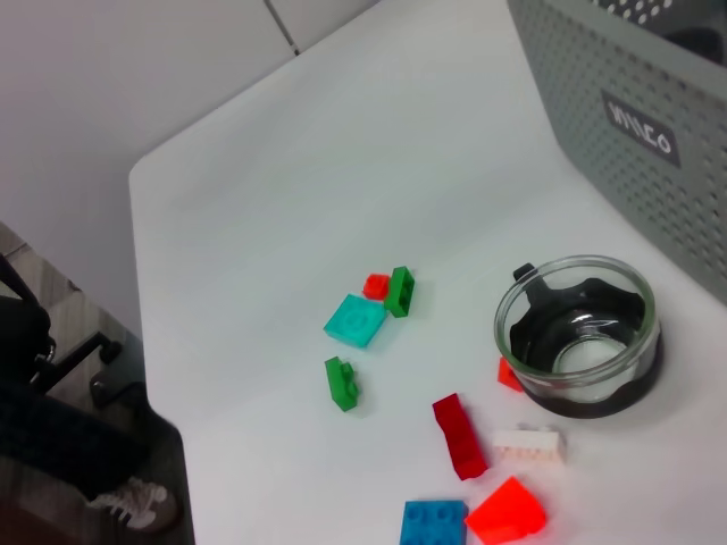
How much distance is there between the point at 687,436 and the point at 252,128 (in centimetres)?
53.0

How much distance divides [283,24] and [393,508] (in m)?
0.577

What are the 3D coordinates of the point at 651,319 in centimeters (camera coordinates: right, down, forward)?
(12.4, 1.9, 30.7)

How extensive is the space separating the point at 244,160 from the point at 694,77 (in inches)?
19.75

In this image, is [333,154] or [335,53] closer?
[333,154]

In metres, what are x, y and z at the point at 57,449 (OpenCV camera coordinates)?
(-0.636, 0.350, 1.410)

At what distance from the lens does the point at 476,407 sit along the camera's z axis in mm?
373

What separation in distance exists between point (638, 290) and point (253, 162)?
1.411ft

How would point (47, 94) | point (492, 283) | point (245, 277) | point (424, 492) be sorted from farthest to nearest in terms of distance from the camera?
point (47, 94)
point (245, 277)
point (492, 283)
point (424, 492)

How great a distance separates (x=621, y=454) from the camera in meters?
0.322

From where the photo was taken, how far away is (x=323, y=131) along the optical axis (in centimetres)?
64.4

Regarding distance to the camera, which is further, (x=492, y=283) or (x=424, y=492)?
(x=492, y=283)

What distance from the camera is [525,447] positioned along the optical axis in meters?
0.336

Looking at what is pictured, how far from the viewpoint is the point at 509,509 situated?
1.037 feet

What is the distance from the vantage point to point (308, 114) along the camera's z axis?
0.677 meters

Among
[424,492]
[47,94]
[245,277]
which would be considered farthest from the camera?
[47,94]

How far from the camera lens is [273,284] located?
52.9 cm

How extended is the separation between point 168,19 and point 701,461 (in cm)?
64.5

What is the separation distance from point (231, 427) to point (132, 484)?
122.2 cm

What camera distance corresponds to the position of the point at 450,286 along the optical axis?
440mm

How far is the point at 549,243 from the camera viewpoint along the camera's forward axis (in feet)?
1.395

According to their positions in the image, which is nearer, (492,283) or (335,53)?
(492,283)

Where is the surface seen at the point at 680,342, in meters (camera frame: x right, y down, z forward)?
(0.153, 0.032, 0.344)
